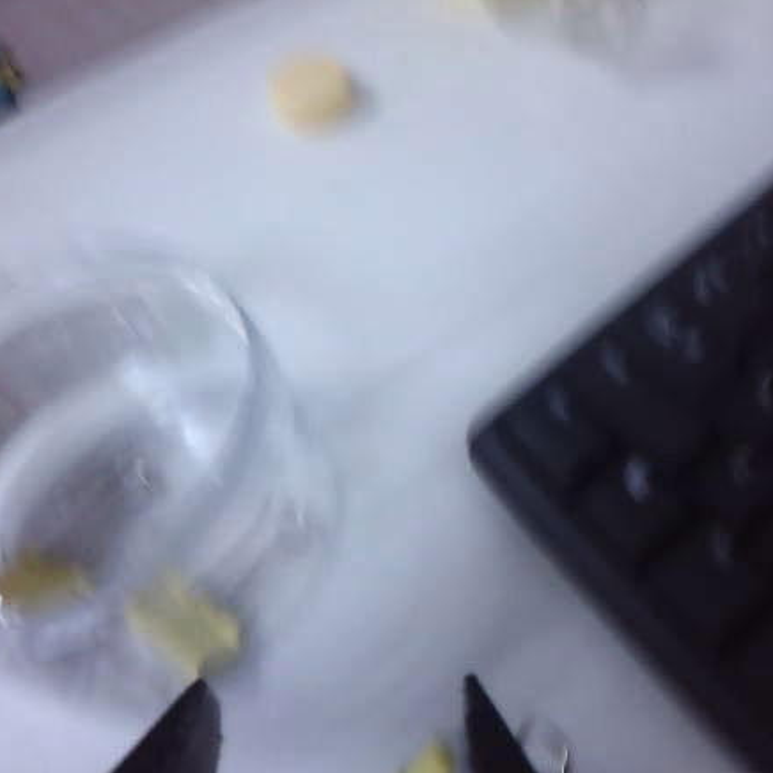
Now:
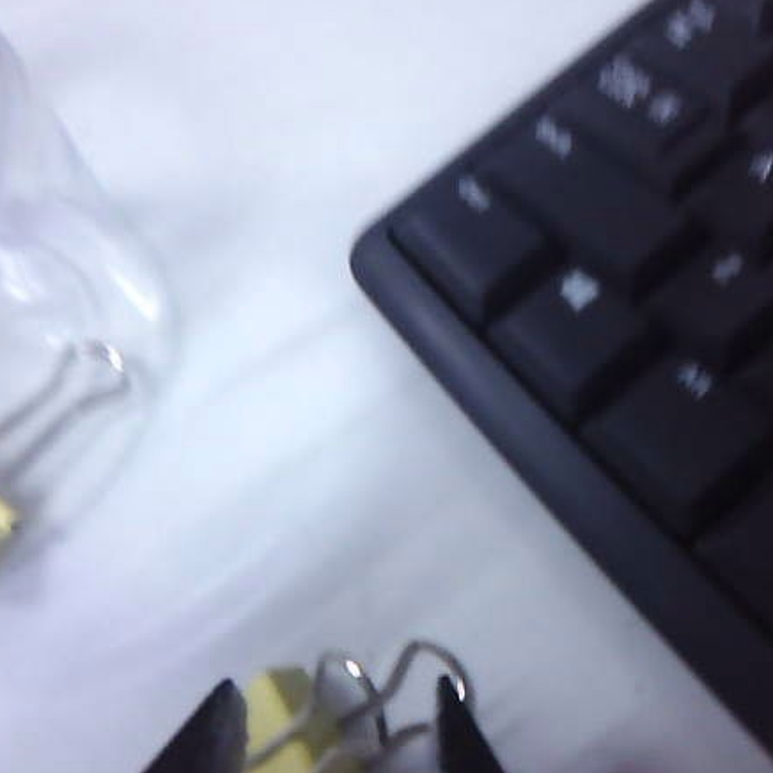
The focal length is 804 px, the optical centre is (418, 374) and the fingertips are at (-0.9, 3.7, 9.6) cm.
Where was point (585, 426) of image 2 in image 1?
[642, 577]
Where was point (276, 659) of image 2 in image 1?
[435, 731]
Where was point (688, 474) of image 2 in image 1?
[713, 613]
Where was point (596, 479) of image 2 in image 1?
[650, 614]
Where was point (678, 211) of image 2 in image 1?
[704, 426]
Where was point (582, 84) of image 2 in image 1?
[633, 327]
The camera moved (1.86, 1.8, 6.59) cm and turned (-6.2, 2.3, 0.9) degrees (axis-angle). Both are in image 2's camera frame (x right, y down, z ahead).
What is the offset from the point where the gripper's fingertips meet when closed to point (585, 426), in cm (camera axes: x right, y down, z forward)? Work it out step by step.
Match in image 1: (642, 577)
Lens distortion: small
Corrected for the turn = (642, 577) rotated by (6.2, -2.3, -0.9) degrees = (606, 482)
Disparity in y = 482 − 426 = 56 px
Pixels from centre = 482 − 374 = 108 px
Depth = (focal length × move down − pixels from centre × move ahead) / disparity = (804 × 1.8 − 108 × 6.59) / 56 = (1447.2 − 711.72) / 56 = 735.48 / 56 = 13.1 cm
Right of the camera = (x − centre x) × depth / focal length = (585 − 418) × 13.1 / 804 = 2.7 cm
Down from the camera = (y − centre y) × depth / focal length = (426 − 374) × 13.1 / 804 = 0.8 cm
Offset = (right, down, depth) − fingertips = (2.7, 0.8, 13.1) − (-0.9, 3.7, 9.6) = (3.6, -2.9, 3.5) cm
Between the fingers? no
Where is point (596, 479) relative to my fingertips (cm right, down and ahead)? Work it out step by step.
Match in image 1: (650, 614)
Lens distortion: small
Corrected for the turn = (650, 614) rotated by (6.2, -2.3, -0.9) degrees = (613, 517)
Disparity in y = 517 − 479 = 38 px
Pixels from centre = 517 − 374 = 143 px
Depth = (focal length × move down − pixels from centre × move ahead) / disparity = (804 × 1.8 − 143 × 6.59) / 38 = (1447.2 − 942.37) / 38 = 504.83 / 38 = 13.3 cm
Right of the camera = (x − centre x) × depth / focal length = (596 − 418) × 13.3 / 804 = 2.9 cm
Down from the camera = (y − centre y) × depth / focal length = (479 − 374) × 13.3 / 804 = 1.7 cm
Offset = (right, down, depth) − fingertips = (2.9, 1.7, 13.3) − (-0.9, 3.7, 9.6) = (3.8, -2.0, 3.7) cm
Between the fingers? no
